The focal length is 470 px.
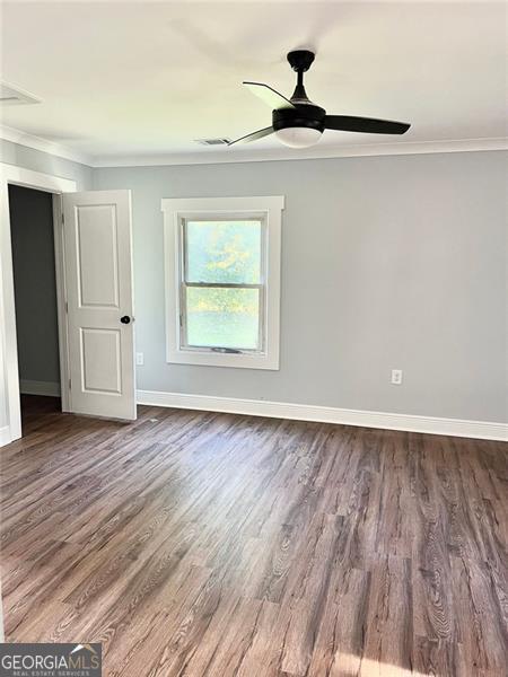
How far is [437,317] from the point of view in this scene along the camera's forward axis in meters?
4.13

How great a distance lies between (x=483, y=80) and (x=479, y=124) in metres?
0.90

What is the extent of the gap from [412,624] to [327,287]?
289cm

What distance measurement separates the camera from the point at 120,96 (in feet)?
9.56

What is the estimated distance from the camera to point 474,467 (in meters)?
3.52

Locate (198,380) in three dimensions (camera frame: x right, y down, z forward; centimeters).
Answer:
(-57, 43, 484)

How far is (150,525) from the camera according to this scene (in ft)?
8.80

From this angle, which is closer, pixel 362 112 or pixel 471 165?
pixel 362 112

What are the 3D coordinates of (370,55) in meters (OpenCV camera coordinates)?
(0.57, -1.38, 2.32)

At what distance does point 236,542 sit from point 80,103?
9.36ft

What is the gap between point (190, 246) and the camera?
4715 mm

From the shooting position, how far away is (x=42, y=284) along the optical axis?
16.9 ft

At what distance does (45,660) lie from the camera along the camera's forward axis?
174 cm

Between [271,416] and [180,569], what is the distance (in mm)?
2425

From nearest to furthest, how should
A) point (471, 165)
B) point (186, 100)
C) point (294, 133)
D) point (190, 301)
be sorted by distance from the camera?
point (294, 133) → point (186, 100) → point (471, 165) → point (190, 301)

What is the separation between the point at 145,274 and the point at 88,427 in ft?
5.27

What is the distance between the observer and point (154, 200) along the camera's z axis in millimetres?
4738

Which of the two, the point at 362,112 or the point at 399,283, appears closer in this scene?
the point at 362,112

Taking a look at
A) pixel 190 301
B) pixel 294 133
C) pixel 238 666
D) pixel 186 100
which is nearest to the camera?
pixel 238 666

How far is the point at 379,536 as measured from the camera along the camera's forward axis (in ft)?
8.53

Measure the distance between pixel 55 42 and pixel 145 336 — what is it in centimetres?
308

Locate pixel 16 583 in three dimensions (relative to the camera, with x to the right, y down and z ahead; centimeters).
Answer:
(-109, 113, 218)

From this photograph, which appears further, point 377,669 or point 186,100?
point 186,100
